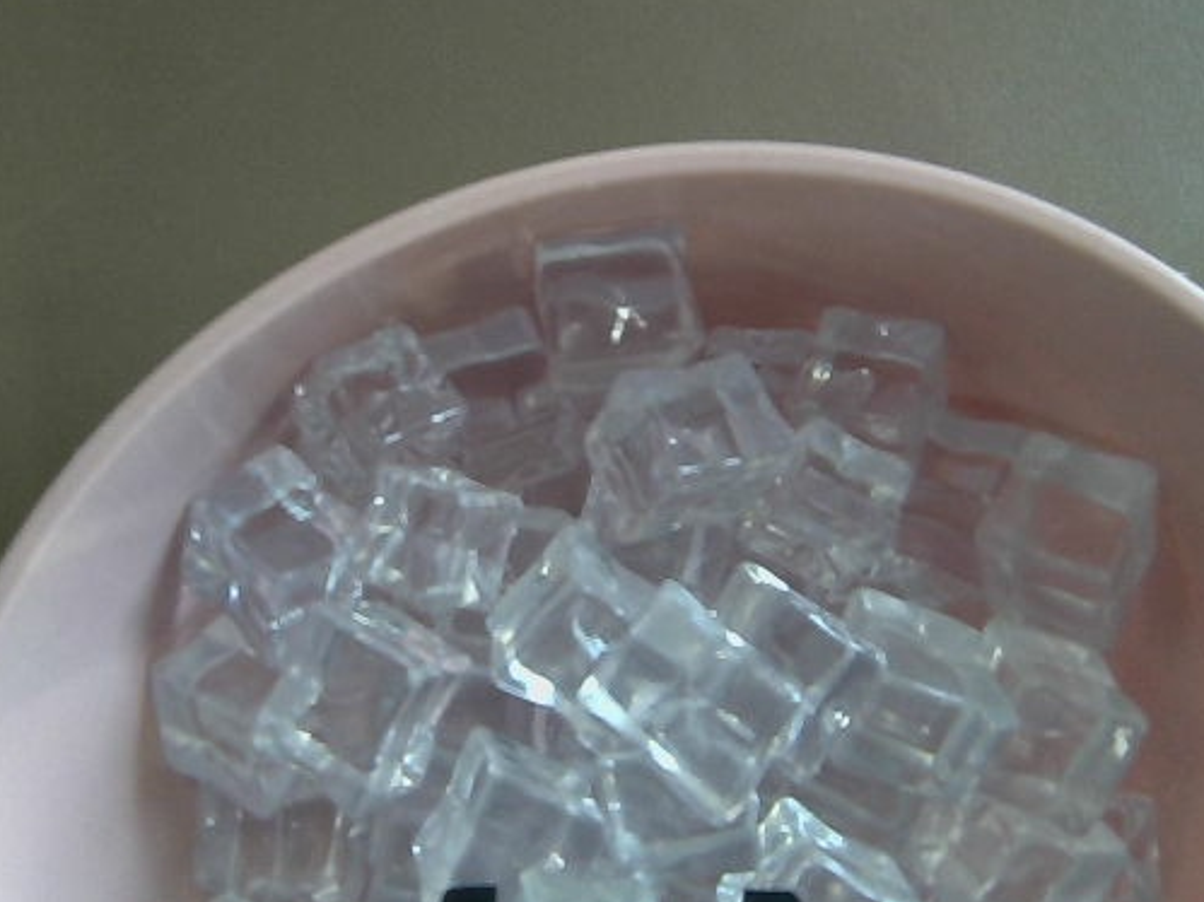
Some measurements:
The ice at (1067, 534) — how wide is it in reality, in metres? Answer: 0.026 metres
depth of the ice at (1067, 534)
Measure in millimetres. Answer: 176 millimetres
